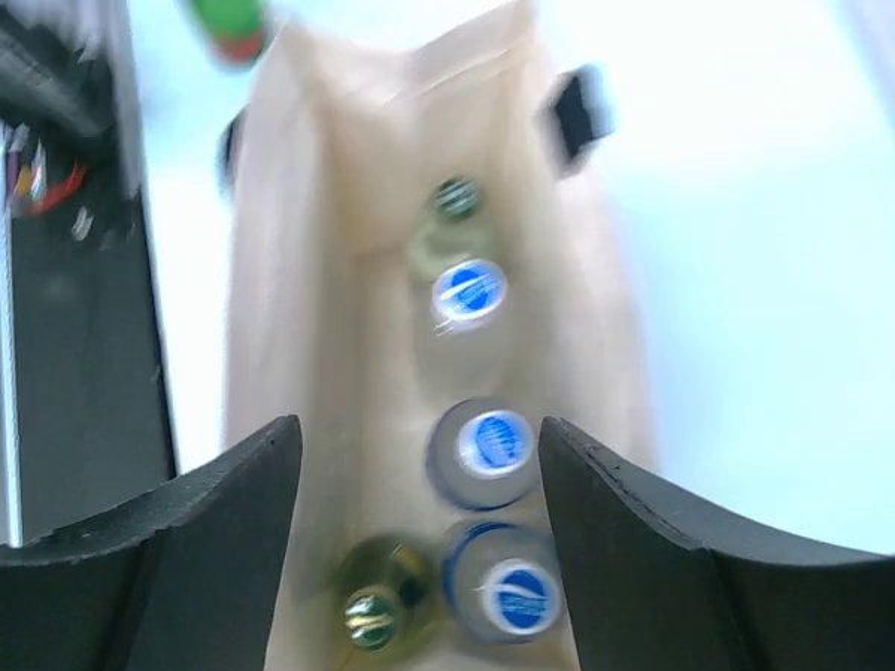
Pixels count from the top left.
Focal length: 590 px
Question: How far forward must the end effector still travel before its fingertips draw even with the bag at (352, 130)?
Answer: Roughly 23.5cm

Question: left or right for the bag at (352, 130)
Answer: Left

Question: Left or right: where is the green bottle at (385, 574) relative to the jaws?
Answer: Left

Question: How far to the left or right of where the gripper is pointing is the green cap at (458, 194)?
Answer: Right by 2.1cm

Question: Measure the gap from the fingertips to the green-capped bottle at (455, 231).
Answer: Roughly 22.8cm

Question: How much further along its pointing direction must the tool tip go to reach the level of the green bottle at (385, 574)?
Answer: Roughly 3.5cm

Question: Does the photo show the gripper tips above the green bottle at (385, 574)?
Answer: Yes

